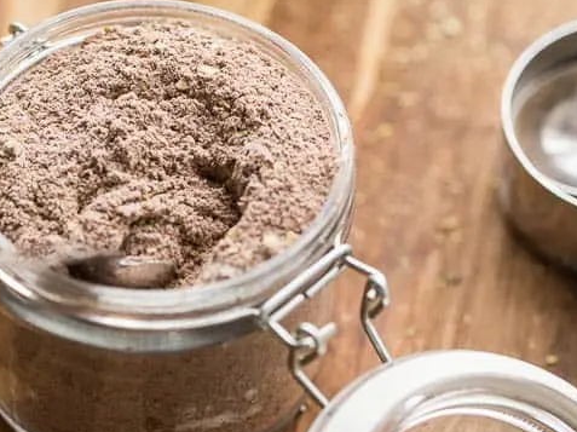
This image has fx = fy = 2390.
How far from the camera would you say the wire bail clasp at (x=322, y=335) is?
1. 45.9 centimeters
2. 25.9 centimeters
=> 1
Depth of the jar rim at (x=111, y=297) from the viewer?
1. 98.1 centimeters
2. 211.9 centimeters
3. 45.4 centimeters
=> 3
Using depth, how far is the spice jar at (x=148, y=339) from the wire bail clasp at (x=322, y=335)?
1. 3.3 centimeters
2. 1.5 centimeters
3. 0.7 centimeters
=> 1
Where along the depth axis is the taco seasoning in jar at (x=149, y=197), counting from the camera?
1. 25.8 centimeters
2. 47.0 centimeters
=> 2
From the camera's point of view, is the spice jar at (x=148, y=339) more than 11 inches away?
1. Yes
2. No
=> 1
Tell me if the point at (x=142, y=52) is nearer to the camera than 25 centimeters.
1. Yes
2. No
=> 2
